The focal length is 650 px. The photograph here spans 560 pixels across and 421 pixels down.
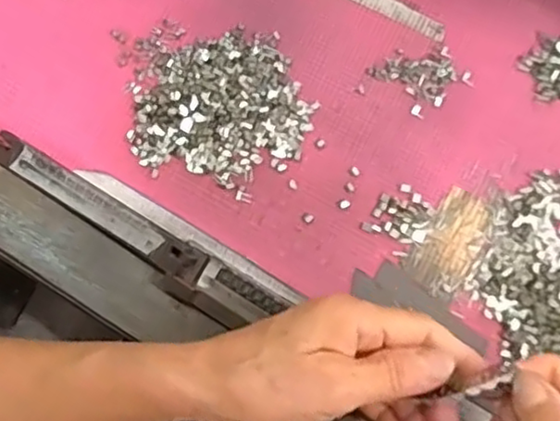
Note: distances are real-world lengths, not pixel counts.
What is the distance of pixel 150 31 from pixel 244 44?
0.222 feet

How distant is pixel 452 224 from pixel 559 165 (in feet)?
0.289

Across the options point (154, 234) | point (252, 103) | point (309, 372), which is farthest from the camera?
point (252, 103)

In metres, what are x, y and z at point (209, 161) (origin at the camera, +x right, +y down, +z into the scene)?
(-0.048, -0.033, 0.431)

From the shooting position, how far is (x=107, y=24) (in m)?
0.441

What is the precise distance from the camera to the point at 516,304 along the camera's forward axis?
0.443 metres

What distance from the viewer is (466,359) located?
1.108 feet

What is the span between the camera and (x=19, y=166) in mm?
406

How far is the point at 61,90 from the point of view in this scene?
0.425 metres

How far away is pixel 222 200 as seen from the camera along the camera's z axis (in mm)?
429

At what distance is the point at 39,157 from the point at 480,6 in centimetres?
33.6

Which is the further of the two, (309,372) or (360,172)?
(360,172)

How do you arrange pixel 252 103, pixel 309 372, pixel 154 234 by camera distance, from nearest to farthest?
1. pixel 309 372
2. pixel 154 234
3. pixel 252 103

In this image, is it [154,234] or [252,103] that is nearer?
[154,234]

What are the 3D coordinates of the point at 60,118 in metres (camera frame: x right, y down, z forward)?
(-0.148, -0.062, 0.421)

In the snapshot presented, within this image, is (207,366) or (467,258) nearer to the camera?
(207,366)

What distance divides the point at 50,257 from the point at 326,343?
0.195 m

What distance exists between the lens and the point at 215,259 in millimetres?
409

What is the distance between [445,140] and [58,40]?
27.5cm

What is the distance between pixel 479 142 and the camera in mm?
471

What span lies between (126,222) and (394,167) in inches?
7.19

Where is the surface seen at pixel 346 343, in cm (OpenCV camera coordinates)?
(2.9, 6.1, 32.1)

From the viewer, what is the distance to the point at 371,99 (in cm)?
46.4
